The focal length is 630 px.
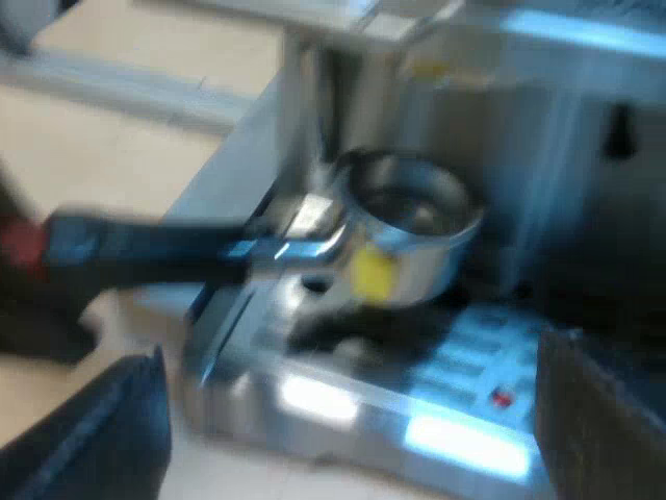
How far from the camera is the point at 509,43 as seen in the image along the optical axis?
172 mm

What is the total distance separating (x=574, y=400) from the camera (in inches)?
3.63

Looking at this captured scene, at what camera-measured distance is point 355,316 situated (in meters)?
0.335

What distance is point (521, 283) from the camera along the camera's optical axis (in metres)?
0.353

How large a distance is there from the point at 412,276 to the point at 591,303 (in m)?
0.148

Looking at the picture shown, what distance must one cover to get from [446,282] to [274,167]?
200 mm

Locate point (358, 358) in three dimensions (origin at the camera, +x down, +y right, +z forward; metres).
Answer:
(0.049, 0.008, 0.318)

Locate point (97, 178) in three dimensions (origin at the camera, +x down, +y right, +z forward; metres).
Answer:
(-0.063, -0.188, 0.490)

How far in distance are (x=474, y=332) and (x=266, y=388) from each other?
110 mm

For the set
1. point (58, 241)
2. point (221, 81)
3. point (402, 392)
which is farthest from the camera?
point (221, 81)

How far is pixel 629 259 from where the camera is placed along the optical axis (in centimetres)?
34.7

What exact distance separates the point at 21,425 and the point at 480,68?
31.3 cm

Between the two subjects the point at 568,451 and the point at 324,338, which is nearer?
the point at 568,451

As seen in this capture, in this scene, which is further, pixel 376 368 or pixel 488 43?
pixel 376 368

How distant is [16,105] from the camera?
1.806 ft

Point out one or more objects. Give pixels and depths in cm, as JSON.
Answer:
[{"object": "drip tray", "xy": [416, 406], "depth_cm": 30.0}, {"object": "machine", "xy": [584, 156], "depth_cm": 31.9}]

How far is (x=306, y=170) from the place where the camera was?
375mm

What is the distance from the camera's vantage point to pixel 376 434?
297 millimetres
